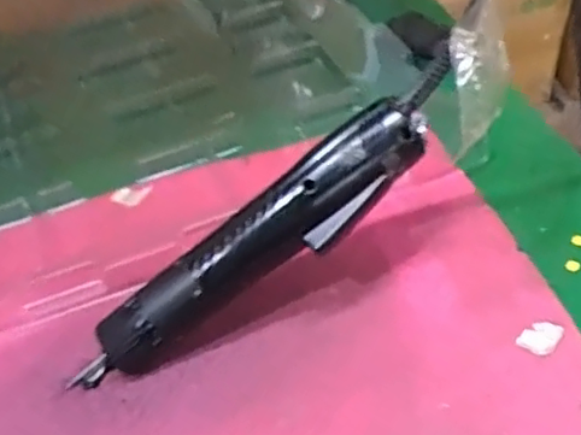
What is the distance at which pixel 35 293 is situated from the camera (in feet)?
1.448

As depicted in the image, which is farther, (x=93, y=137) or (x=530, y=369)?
(x=93, y=137)

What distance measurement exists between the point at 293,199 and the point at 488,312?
125mm

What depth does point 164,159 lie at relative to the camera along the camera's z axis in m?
0.506

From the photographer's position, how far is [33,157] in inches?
21.19

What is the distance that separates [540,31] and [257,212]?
3.755 ft

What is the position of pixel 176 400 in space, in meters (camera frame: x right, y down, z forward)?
(-0.059, 0.095, 0.398)

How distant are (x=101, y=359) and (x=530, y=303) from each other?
0.234 metres

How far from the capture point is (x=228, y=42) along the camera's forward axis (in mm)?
611

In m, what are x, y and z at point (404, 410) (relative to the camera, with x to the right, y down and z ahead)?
(0.056, 0.095, 0.383)

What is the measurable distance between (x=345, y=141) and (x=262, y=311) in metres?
0.109

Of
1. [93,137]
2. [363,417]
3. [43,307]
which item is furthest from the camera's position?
[93,137]

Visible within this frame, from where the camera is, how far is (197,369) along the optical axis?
0.410 m

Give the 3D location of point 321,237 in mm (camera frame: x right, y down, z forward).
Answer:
(16, 10, 394)

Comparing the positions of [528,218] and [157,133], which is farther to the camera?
[157,133]

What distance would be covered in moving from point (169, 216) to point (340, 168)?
149 millimetres

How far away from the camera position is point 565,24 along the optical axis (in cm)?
136.4

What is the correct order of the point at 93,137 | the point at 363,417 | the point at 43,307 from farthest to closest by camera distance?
the point at 93,137 → the point at 43,307 → the point at 363,417

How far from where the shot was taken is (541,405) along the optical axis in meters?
0.380

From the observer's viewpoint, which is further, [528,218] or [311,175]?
[528,218]

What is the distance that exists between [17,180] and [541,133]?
1.188 feet

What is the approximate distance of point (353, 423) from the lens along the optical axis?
1.241 feet

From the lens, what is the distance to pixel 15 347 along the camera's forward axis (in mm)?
423
